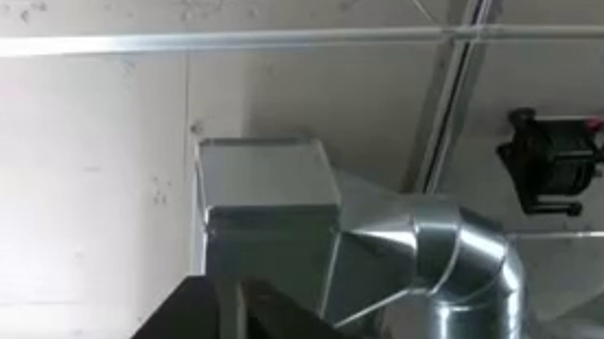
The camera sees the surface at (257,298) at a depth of 0.10 meters.
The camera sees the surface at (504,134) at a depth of 2.00 meters.
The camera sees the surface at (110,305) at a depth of 2.01 meters.
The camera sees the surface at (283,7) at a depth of 1.53 meters.
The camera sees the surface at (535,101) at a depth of 1.94 meters.
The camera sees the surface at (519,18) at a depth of 1.74 meters.
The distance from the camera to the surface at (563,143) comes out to 2.02 meters.
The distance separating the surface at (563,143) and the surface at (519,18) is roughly 0.43 meters.
